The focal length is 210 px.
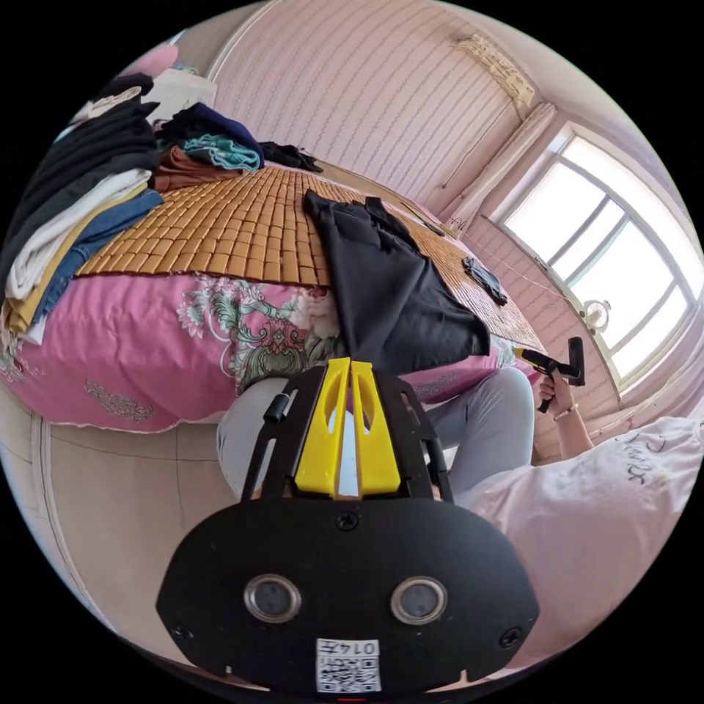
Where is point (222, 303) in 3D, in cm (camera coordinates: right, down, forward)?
(-13.9, -6.0, 18.9)

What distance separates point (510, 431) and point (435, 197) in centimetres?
238.9

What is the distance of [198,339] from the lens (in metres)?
0.17

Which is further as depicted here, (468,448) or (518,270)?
(518,270)

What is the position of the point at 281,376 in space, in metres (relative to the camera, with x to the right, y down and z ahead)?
(-0.084, 0.019, 0.229)

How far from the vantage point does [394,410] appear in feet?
0.29

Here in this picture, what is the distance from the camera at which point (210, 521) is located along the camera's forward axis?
0.04m

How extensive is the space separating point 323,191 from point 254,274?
0.64 m

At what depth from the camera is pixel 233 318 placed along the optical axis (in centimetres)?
19.3

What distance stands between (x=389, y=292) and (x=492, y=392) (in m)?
0.39

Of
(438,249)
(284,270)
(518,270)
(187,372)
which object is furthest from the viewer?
(518,270)

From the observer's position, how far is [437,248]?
0.79 metres

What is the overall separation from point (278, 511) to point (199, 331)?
0.648 ft

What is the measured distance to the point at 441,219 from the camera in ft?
6.12

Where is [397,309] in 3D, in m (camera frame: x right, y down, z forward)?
(0.065, -0.076, 0.309)

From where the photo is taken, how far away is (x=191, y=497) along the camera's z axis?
0.39m

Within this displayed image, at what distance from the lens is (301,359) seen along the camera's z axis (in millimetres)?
235

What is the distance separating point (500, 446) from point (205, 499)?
0.78 metres

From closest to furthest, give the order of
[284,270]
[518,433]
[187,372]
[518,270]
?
[187,372] < [284,270] < [518,433] < [518,270]

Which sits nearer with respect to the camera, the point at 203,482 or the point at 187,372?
the point at 187,372

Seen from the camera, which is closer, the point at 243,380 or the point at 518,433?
the point at 243,380

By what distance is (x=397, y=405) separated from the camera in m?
0.09

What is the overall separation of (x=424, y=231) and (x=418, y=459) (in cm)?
114.8
